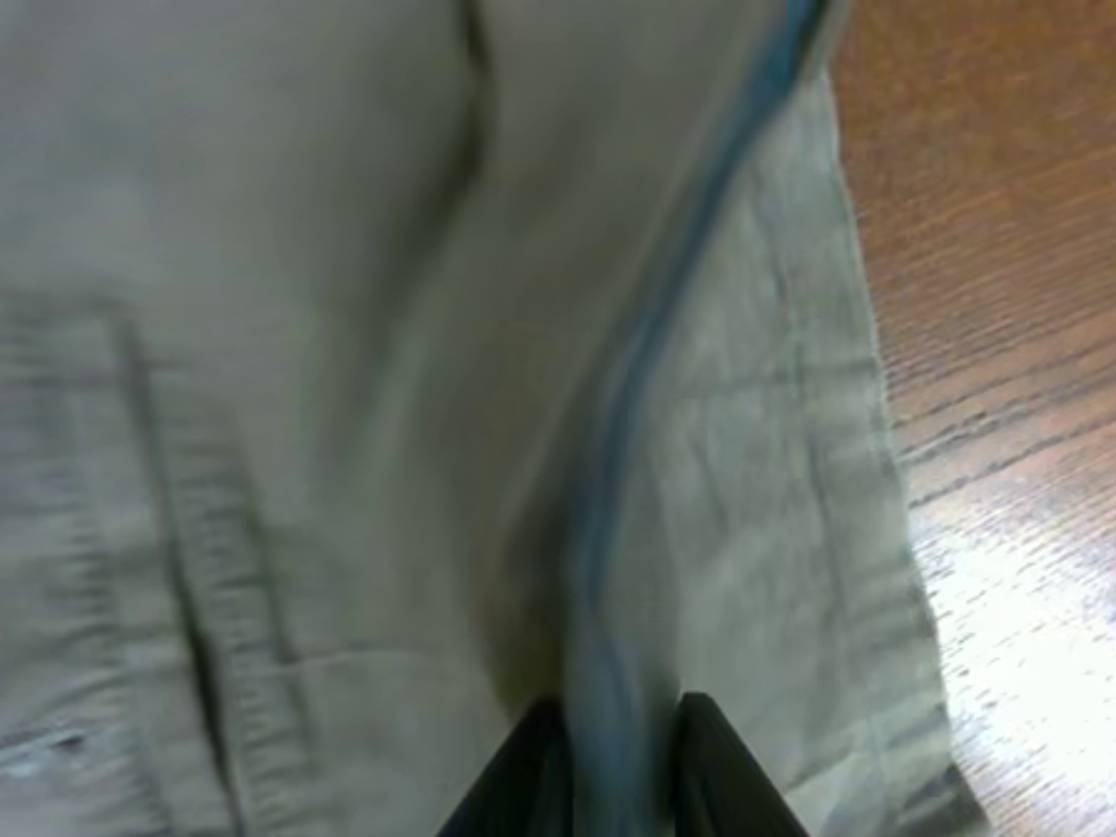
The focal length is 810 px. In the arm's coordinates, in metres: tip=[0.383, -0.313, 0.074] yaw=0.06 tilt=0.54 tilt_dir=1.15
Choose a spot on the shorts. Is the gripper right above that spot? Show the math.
Shorts: at (205, 374)
Spot straight below the gripper: (524, 612)
Offset right in the picture ≈ -0.063 m
Offset up in the picture ≈ 0.050 m
Picture right, in the arm's axes = (cos(yaw), sin(yaw)) = (cos(0.06), sin(0.06)) = (0.998, 0.060)
Picture up, in the arm's axes = (-sin(yaw), cos(yaw)) = (-0.060, 0.998)
Move = offset right × picture right + offset up × picture up = -0.063 × (0.998, 0.060) + 0.050 × (-0.060, 0.998) = (-0.066, 0.046) m
Target = tip + move = (0.383, -0.313) + (-0.066, 0.046) = (0.317, -0.267) m
Length of the move = √((-0.066)² + 0.046²) = 0.080 m
Lined up (within 0.02 m)? 0.080 ≥ 0.02, so no
